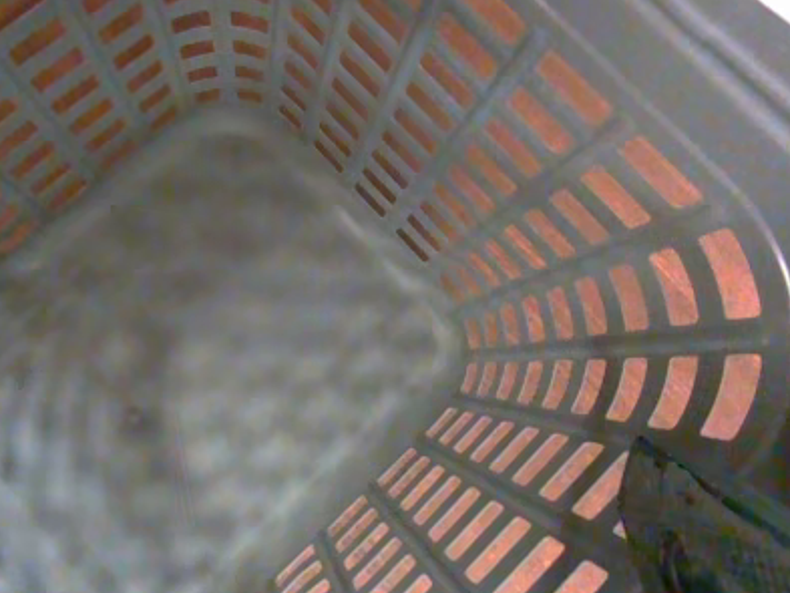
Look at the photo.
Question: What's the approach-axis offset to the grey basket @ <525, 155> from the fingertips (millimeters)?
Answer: 151 mm

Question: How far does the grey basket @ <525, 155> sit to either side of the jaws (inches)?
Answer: 3.1 in right

